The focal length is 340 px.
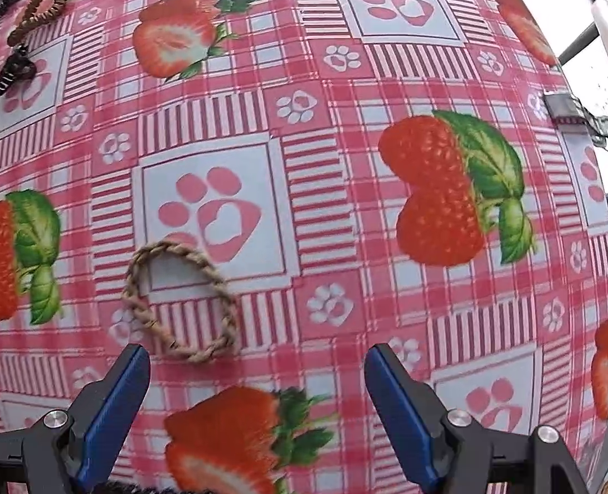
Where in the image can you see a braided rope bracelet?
(182, 298)

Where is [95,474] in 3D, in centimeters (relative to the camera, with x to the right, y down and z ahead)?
(-4.7, 5.3, 5.6)

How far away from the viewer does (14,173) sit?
0.154m

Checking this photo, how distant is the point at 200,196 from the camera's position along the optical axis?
0.502ft

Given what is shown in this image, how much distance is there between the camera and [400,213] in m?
0.155

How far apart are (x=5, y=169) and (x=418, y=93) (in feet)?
0.831

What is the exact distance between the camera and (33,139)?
157 millimetres

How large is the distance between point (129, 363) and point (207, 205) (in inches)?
3.28

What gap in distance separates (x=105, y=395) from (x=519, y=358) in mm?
185

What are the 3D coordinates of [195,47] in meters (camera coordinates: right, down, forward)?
(-0.057, -0.113, 0.163)

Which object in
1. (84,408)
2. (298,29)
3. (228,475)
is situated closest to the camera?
(84,408)

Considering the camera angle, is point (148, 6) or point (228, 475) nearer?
point (228, 475)

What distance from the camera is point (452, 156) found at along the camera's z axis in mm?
159

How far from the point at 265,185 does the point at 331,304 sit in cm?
6.1

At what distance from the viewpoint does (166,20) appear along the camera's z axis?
0.545 ft

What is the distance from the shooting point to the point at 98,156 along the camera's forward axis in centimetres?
15.6

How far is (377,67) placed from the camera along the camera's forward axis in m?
0.164

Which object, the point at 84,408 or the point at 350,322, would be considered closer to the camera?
the point at 84,408
